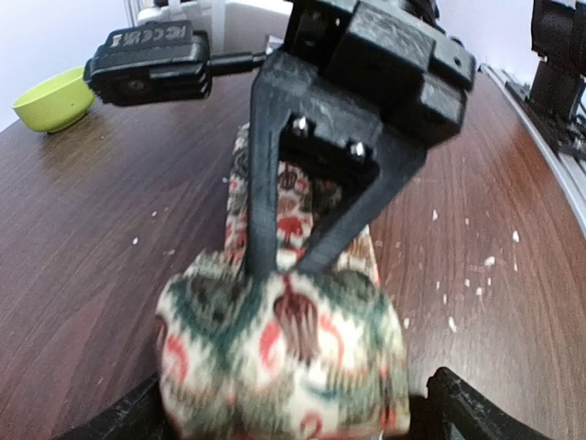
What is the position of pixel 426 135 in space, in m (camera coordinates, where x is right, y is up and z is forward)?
(0.043, 0.033, 0.097)

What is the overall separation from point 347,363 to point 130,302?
0.356ft

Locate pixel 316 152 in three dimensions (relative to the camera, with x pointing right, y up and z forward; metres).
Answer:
(0.006, 0.028, 0.111)

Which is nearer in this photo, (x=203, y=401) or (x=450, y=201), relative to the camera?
(x=203, y=401)

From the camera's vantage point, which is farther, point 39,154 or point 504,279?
point 39,154

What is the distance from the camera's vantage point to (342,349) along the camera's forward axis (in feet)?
0.212

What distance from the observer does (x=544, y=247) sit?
0.146m

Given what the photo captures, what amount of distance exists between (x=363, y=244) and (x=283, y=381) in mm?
88

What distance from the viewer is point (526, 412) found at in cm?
8.6

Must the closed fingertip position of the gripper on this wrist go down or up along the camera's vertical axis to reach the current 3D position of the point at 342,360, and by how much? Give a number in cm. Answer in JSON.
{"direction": "up", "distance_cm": 2.4}

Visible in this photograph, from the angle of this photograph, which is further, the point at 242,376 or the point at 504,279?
the point at 504,279

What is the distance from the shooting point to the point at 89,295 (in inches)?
4.99

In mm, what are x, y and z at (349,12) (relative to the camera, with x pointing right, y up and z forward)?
(14, 63, 74)

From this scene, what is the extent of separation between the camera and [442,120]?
8.5 cm

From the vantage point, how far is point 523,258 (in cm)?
14.1

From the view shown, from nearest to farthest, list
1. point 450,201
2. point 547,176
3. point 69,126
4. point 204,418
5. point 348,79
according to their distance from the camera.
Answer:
point 204,418
point 348,79
point 450,201
point 547,176
point 69,126

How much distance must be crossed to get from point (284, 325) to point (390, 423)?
0.120ft

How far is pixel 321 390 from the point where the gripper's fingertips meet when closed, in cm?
3.8

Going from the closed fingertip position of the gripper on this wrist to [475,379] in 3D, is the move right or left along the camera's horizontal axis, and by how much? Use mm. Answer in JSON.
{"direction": "right", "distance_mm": 68}

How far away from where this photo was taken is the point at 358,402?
0.061m

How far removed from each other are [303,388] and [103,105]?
39.1cm

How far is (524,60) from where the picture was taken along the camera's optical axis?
1.339ft

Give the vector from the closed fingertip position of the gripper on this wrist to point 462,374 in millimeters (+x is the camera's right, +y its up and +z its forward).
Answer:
(63, -4, 9)

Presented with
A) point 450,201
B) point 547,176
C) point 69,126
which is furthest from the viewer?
point 69,126

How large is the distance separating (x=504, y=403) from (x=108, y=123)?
0.375m

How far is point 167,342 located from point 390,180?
8.6 cm

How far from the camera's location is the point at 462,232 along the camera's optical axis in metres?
0.155
